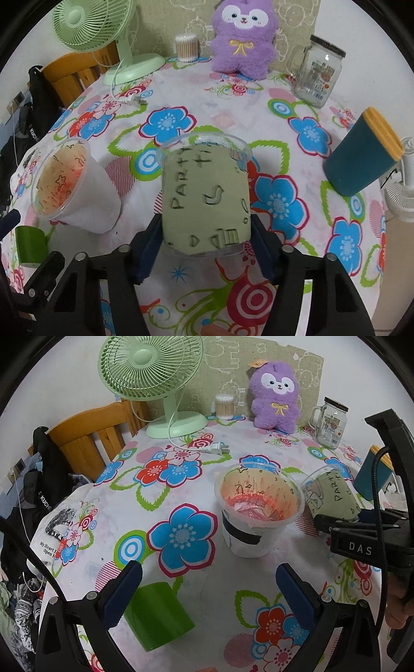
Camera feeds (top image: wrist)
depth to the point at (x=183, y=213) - 3in
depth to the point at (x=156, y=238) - 4in
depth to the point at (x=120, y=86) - 11in
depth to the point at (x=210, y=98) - 9in
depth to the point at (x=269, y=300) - 4in
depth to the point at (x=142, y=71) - 11in
